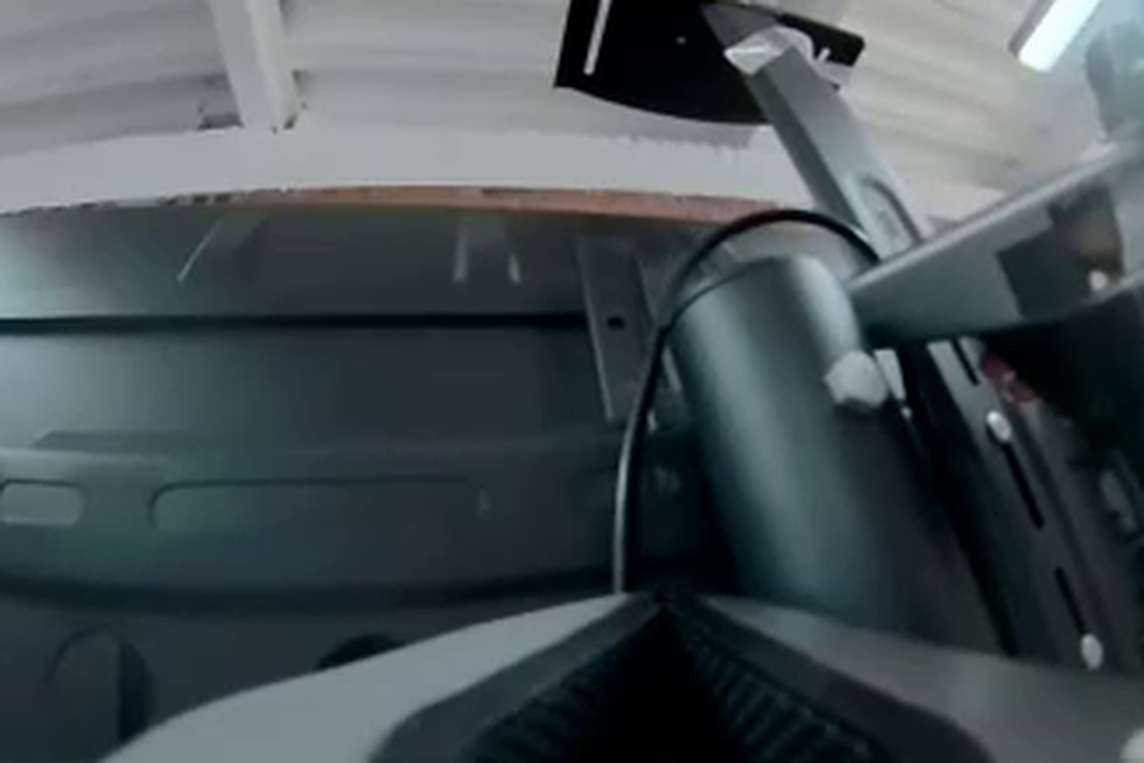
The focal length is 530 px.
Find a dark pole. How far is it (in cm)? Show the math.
Location: (799, 467)
Edge pixels: (718, 517), (908, 435)
Size in pixels = √((908 − 718)² + (517 − 435)²) = 207 px
Real size ≈ 4.8 cm
Distance from the camera = focal length × real size / size in pixels = 530 × 4.8 / 207 = 12.3 cm
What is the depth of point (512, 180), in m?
1.31
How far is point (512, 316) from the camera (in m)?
0.26
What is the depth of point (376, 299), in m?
0.25
